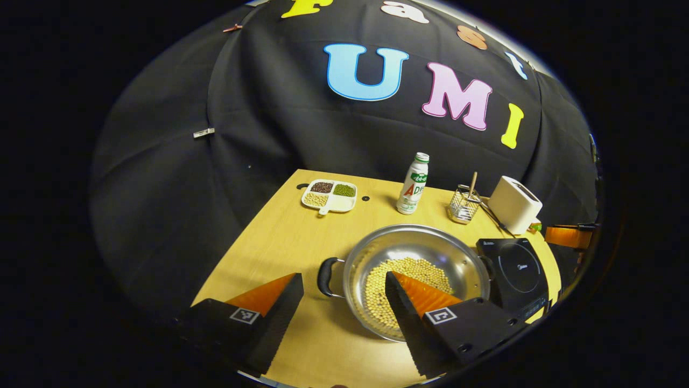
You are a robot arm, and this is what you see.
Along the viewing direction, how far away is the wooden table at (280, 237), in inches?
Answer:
15.0 inches.
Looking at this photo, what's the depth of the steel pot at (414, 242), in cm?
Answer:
34.7 centimeters.
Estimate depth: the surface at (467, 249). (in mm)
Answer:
285 millimeters.
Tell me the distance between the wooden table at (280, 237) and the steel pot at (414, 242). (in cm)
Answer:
31.0 centimeters.
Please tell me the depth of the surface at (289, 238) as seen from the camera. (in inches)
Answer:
15.1 inches.
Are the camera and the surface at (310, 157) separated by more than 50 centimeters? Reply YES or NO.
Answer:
YES.
